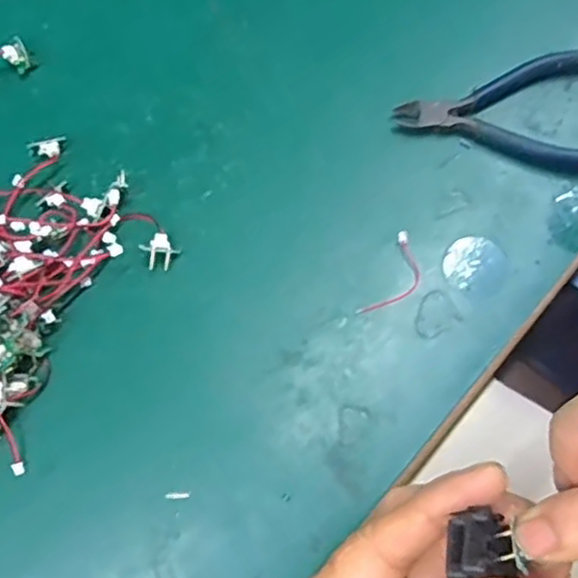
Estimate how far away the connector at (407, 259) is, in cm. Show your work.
Endpoints: (406, 231), (362, 315)
True span: about 4.3 cm
Span in pixels = sqrt((406 - 362)^2 + (315 - 231)^2) = 95 px
Focal length: about 660 px
Depth = focal length * true span / span in pixels = 660 * 4.3 / 95 = 29.9 cm
